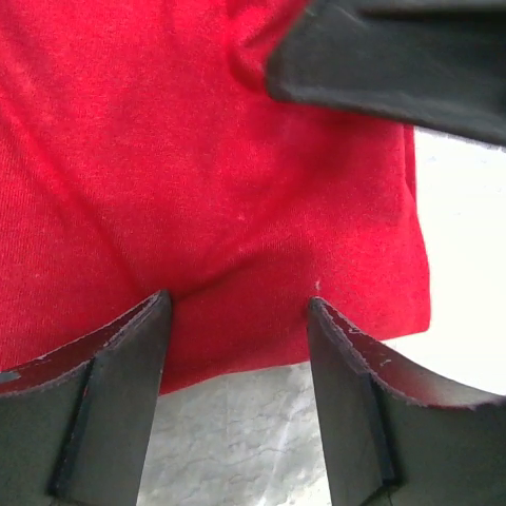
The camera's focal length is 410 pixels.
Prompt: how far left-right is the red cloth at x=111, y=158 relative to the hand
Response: 4.3 centimeters to the left

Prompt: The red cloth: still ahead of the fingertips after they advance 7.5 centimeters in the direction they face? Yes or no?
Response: no

